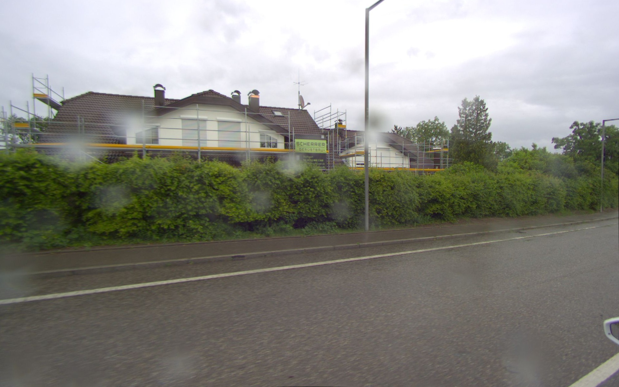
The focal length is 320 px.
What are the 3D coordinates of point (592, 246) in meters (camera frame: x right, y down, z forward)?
(9.16, 1.60, 10.38)

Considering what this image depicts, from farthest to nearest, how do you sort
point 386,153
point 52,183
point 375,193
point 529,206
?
point 386,153 > point 529,206 > point 375,193 > point 52,183

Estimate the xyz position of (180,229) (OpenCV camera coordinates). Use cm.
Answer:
(-368, 91, 888)

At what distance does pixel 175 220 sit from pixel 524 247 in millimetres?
10502

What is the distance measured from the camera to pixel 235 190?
32.7 feet

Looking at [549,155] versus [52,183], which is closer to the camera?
[52,183]

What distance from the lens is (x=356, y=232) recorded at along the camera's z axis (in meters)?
11.7

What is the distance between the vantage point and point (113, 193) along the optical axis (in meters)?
8.01

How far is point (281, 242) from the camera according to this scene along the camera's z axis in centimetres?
1099

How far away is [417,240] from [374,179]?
10.7 feet

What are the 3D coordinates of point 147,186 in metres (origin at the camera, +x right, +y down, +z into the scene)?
(-4.49, -0.26, 8.67)

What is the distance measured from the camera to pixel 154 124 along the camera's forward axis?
1751cm

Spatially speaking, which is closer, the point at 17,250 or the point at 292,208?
the point at 17,250

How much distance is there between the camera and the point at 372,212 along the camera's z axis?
12.9 meters

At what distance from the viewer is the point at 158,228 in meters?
8.83

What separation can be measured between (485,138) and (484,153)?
4.54ft

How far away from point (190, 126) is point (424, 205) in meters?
13.5

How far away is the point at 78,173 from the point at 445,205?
14726 mm

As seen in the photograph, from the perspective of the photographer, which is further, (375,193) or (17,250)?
(375,193)

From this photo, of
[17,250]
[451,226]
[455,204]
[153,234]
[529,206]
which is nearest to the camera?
[17,250]

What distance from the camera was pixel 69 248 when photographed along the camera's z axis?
7356mm

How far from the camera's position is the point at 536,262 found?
25.2 ft

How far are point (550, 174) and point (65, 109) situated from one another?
35.0 meters
